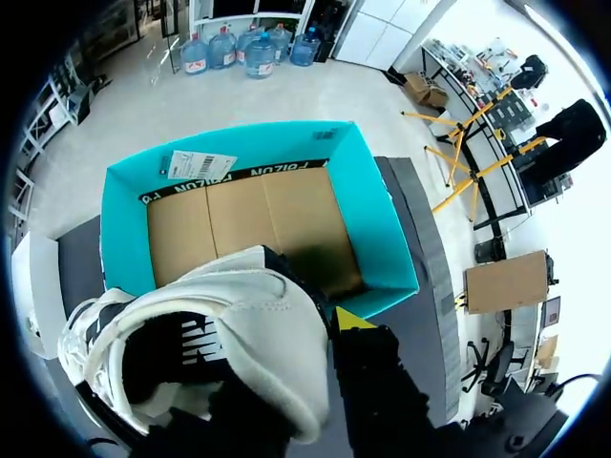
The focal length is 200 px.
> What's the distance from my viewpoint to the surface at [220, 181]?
Estimated at 34 cm.
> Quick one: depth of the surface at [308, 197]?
About 40 cm.
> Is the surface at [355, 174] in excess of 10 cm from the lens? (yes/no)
Yes.
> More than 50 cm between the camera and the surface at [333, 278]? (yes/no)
No.
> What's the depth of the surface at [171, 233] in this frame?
Roughly 30 cm from the viewpoint.
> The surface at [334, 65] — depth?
It's roughly 179 cm from the lens.
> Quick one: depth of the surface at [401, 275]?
It's 27 cm away.
